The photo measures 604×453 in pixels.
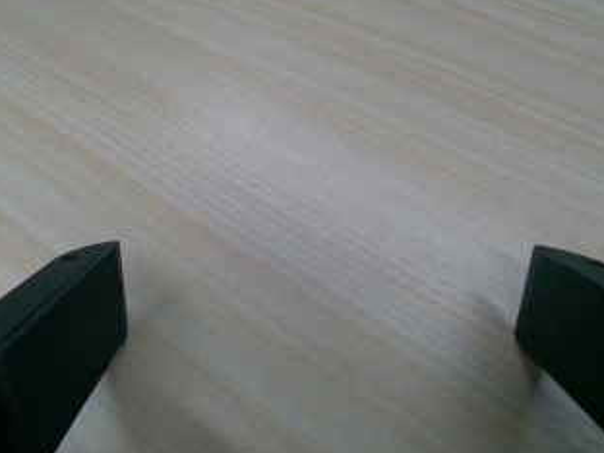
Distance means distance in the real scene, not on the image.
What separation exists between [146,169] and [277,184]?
3.8cm

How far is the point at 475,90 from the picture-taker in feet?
0.451

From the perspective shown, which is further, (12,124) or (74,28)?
(74,28)

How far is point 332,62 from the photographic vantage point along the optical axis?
140 millimetres

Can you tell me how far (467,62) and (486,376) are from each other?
0.330 feet

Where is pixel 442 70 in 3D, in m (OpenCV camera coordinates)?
(0.046, -0.051, 0.141)

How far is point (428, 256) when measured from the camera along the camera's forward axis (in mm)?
110

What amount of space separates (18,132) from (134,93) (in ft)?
0.119

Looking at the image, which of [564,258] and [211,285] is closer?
[564,258]

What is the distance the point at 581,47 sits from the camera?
14.9 cm

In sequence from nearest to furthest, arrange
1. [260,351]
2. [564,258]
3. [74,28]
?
1. [564,258]
2. [260,351]
3. [74,28]

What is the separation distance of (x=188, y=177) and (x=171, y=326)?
42 mm

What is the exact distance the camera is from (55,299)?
0.188ft

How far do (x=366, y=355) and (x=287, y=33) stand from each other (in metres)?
0.109

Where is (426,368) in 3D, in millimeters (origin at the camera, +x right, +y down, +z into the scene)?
(28, 32, 97)

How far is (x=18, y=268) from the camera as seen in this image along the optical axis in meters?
0.102

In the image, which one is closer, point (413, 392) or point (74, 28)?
point (413, 392)

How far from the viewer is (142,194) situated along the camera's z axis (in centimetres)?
11.4

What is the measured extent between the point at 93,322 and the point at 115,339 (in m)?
0.025

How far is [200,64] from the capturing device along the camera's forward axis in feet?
0.449

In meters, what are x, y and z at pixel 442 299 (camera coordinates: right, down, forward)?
(0.034, 0.018, 0.105)

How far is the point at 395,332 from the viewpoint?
101 mm

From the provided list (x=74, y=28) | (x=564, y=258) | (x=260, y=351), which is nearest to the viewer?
(x=564, y=258)
